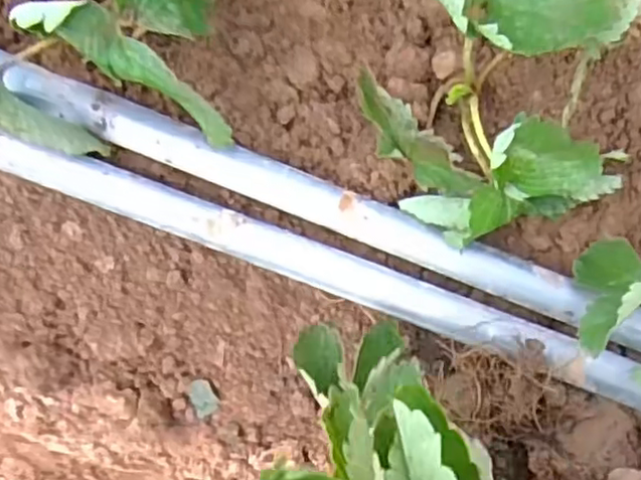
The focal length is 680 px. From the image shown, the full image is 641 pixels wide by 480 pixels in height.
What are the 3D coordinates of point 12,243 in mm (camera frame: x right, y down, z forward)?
(-155, 4, 398)

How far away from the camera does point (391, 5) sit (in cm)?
36.2

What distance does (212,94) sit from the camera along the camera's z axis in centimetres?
38.0

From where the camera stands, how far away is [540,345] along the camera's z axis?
1.020 feet

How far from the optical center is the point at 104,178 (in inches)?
14.52

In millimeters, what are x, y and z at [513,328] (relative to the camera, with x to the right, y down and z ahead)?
(93, 42, 315)

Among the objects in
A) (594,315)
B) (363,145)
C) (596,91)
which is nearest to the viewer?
(594,315)

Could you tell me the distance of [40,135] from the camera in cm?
35.0

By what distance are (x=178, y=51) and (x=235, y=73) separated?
0.104 feet

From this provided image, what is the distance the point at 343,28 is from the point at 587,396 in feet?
0.734

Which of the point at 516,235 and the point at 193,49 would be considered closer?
the point at 516,235

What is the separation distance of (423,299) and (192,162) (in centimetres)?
13.0

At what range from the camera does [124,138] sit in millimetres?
369

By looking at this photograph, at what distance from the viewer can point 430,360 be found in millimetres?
347

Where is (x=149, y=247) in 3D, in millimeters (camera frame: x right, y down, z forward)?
(-85, 6, 382)

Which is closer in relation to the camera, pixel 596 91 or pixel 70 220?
pixel 596 91

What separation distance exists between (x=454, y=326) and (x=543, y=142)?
9.7cm

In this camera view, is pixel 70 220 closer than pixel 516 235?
No

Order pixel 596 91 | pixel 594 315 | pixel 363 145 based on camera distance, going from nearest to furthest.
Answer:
pixel 594 315 → pixel 596 91 → pixel 363 145

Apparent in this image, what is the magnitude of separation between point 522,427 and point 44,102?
0.278m

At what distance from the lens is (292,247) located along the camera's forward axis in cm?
34.6

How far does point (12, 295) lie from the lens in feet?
1.308

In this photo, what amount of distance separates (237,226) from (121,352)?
0.101 metres
